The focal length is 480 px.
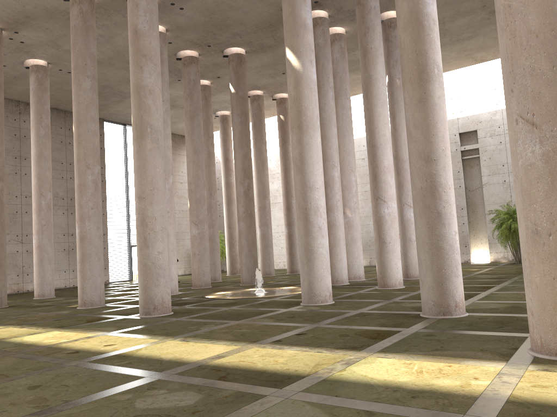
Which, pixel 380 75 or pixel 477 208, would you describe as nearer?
pixel 380 75

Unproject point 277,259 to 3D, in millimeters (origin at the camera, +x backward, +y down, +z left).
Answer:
(-34310, 3617, 58)

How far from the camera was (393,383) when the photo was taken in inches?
198

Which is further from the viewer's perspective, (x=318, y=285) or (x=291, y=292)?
(x=291, y=292)

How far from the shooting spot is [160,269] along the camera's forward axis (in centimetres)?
1210

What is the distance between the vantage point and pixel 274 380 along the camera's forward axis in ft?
17.8

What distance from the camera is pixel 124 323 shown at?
10936mm

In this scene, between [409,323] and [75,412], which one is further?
[409,323]

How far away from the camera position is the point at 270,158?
115ft

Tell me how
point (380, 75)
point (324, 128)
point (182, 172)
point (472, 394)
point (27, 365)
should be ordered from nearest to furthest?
point (472, 394)
point (27, 365)
point (380, 75)
point (324, 128)
point (182, 172)

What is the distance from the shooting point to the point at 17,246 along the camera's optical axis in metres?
25.7

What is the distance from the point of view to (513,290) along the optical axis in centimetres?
1265

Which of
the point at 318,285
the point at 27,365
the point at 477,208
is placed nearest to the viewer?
the point at 27,365

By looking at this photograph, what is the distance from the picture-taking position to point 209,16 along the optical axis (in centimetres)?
1843

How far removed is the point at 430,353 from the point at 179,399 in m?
3.26

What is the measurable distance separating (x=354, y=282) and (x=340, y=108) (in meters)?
7.13

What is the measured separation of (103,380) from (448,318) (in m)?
5.99

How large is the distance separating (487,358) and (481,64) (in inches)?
982

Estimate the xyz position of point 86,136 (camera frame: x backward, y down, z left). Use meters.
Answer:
(-15.54, -2.32, 6.20)

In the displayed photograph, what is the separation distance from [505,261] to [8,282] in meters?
26.2

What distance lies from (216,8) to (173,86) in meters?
8.70

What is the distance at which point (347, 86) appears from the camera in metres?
20.1

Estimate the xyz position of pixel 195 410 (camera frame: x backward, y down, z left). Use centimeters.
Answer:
(-455, 191, 79)
